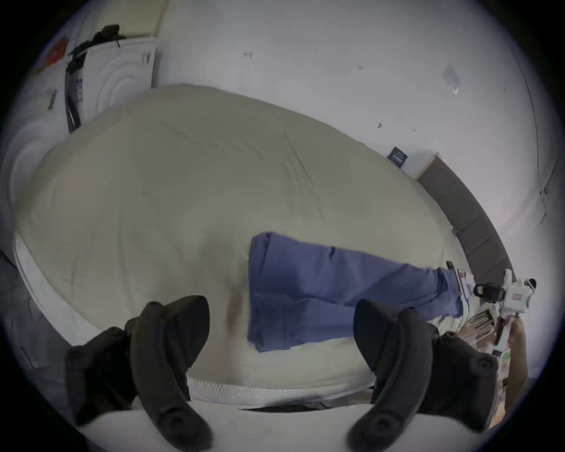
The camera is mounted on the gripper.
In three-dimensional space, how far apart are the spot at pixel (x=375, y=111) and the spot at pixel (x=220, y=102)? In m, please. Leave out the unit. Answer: 0.968
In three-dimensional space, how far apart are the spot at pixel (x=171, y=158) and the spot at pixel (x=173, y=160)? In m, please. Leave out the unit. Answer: 0.011
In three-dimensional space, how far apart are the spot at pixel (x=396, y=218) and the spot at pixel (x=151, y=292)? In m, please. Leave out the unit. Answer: 0.604
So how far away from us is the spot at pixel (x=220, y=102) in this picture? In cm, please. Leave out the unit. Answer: 56.4
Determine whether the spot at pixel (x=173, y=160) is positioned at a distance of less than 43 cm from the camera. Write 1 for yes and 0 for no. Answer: 1
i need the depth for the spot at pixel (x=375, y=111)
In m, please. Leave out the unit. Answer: 0.834
